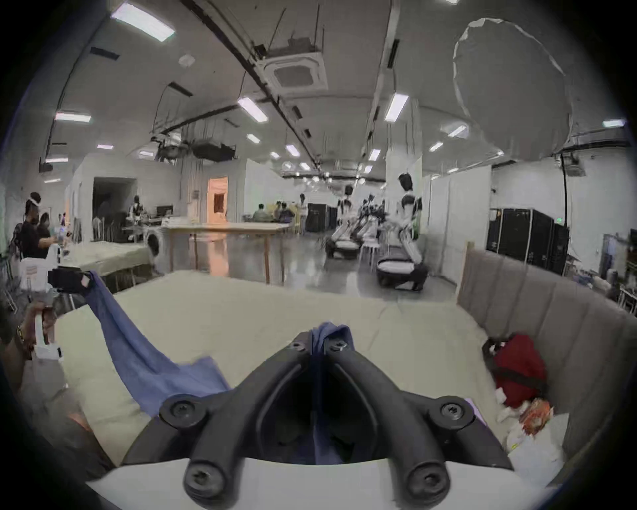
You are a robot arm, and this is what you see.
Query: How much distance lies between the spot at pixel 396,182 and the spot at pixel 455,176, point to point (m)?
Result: 3.07 m
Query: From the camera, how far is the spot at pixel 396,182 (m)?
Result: 5.27 m
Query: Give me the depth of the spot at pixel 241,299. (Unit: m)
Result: 0.93 m
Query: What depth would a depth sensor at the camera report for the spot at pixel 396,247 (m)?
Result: 4.89 m
